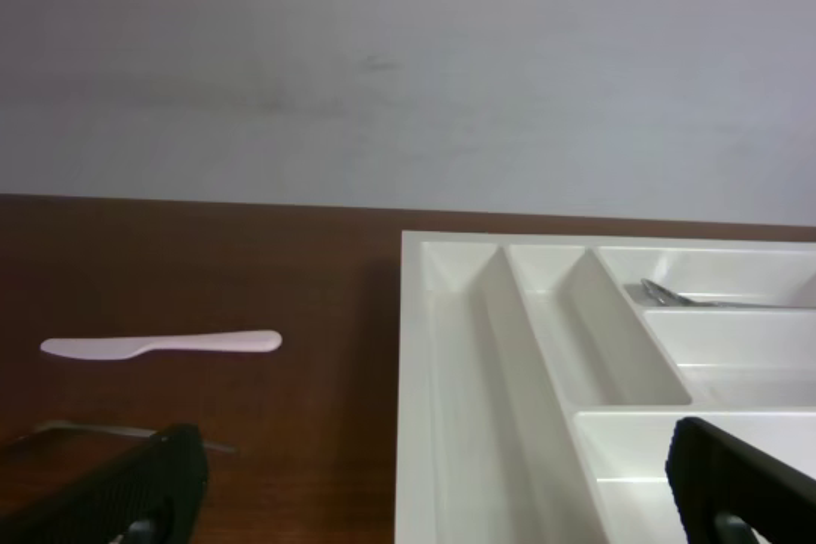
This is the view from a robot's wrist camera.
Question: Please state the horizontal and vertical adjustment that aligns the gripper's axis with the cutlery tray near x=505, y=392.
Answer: To line the gripper up with the cutlery tray near x=505, y=392 in its own frame, it should move 4.8 cm right and 16.9 cm down.

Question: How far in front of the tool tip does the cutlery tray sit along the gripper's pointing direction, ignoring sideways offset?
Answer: Something like 22.0 cm.

